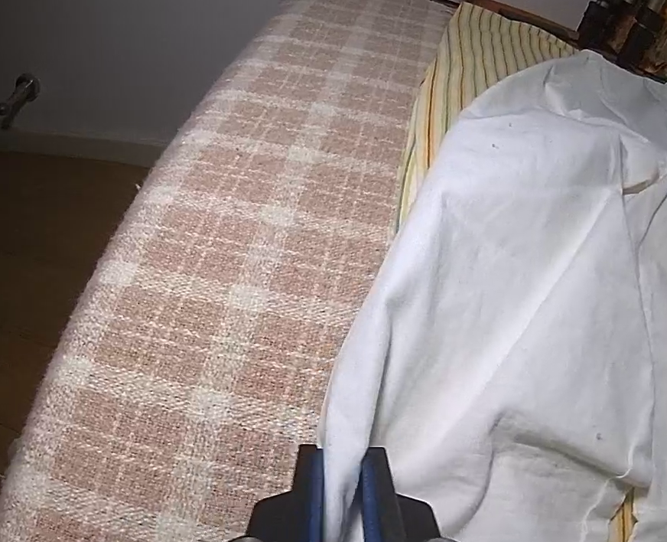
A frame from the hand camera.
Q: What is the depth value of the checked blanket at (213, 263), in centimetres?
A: 16.6 centimetres.
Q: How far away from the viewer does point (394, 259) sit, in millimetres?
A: 147 millimetres.
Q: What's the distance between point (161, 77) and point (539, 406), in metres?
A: 0.636 metres.
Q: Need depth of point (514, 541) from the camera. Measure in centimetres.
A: 10.7 centimetres.
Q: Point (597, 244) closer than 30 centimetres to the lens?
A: Yes.
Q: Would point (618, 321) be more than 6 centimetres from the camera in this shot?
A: Yes.
